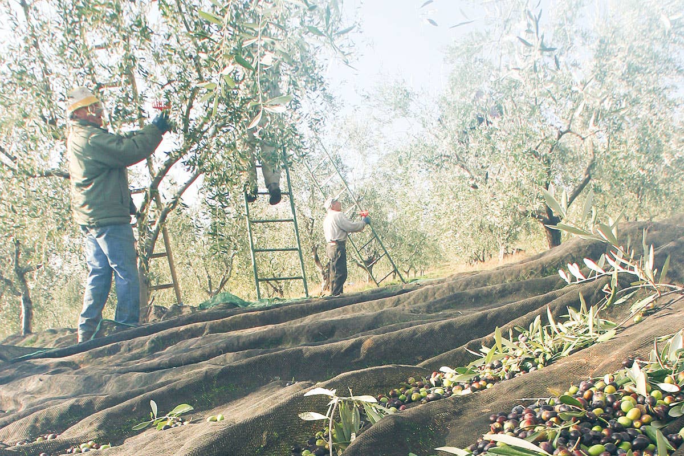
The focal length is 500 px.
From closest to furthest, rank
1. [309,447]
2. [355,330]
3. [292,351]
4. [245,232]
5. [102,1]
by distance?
[309,447] < [292,351] < [355,330] < [102,1] < [245,232]

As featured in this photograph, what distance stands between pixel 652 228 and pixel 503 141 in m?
8.45

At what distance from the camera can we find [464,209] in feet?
50.4

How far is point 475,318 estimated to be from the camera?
3424 millimetres

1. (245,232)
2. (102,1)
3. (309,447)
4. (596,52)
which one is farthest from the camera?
(596,52)

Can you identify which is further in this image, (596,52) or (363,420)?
(596,52)

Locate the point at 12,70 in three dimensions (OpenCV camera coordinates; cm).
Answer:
(-468, -223, 715)

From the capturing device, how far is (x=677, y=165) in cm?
1435

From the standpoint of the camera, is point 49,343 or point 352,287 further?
point 352,287

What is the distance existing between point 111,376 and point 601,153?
13.6 metres

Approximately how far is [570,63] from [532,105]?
2.31 meters

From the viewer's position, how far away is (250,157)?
6.45 m

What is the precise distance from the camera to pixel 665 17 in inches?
124

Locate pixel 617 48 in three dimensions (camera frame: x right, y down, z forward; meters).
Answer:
(8.03, -5.25, 14.70)

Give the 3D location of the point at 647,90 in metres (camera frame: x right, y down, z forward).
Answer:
(8.77, -3.95, 14.46)

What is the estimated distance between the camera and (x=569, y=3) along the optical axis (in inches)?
606

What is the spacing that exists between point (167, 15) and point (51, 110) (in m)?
2.82

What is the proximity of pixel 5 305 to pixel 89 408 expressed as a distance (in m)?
18.1

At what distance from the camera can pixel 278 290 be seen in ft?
50.5

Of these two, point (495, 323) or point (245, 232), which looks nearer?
point (495, 323)

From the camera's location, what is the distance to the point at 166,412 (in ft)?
8.88

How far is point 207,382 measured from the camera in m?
2.86

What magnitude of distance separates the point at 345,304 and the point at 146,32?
430 centimetres
